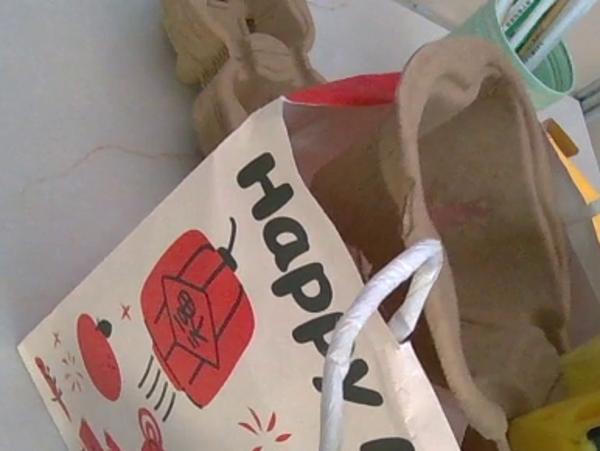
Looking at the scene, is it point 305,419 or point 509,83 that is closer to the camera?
point 305,419

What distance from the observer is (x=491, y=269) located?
0.690 feet

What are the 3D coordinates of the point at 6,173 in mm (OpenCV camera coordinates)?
(-175, -31, 371)

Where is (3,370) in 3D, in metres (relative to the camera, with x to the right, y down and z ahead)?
(-0.158, 0.078, 0.326)

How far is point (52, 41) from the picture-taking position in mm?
426

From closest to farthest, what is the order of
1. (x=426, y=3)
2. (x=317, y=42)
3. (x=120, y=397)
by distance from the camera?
(x=120, y=397), (x=317, y=42), (x=426, y=3)

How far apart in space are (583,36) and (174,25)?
0.655 m

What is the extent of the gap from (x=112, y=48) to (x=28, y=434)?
27.3 cm

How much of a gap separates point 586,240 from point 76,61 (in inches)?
13.97

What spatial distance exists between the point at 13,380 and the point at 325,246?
24.8 centimetres

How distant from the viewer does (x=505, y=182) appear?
20.6 centimetres

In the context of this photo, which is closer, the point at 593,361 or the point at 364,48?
the point at 593,361

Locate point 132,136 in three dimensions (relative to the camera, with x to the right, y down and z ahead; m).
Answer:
(-0.116, -0.062, 0.433)

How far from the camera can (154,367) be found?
8.27 inches

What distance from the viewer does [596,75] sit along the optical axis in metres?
0.932

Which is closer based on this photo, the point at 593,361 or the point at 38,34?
the point at 593,361

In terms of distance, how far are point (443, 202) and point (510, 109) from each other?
38 millimetres

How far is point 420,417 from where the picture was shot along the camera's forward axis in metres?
0.143

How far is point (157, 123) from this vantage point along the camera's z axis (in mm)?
450

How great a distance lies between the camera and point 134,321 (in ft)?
0.700

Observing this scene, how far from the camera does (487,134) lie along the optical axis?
0.206 meters

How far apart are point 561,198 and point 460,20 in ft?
2.165

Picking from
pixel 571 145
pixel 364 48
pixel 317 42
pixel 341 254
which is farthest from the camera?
pixel 571 145
